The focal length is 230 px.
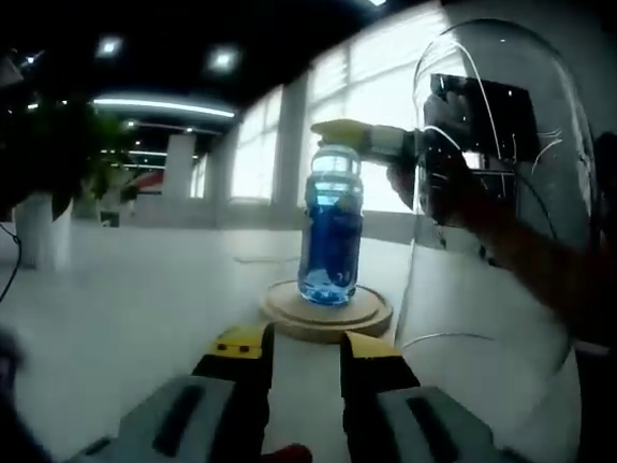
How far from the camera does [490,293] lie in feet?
1.046

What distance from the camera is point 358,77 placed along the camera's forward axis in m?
1.761

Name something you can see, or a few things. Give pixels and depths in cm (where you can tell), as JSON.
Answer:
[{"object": "clear glass dome cover", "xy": [502, 196]}, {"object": "white table", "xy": [127, 303], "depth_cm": 21.2}, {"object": "white pot", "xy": [35, 228]}]

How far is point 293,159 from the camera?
2.576 metres

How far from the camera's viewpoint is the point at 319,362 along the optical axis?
17.1cm

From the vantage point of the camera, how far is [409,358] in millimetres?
170

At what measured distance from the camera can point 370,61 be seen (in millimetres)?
1629

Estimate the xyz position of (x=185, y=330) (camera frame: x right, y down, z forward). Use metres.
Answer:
(-0.127, 0.101, 0.192)

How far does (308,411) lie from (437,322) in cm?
20.5

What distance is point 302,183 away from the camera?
2406mm

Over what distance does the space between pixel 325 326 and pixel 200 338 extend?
0.412ft

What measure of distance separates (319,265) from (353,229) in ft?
0.184

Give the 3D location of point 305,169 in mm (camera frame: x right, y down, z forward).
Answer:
(-37, -668, 2378)

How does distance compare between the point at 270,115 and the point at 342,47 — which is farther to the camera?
the point at 270,115

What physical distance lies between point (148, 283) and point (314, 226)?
0.939 feet

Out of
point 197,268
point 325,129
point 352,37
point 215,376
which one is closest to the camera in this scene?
point 215,376

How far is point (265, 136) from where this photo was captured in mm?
3232
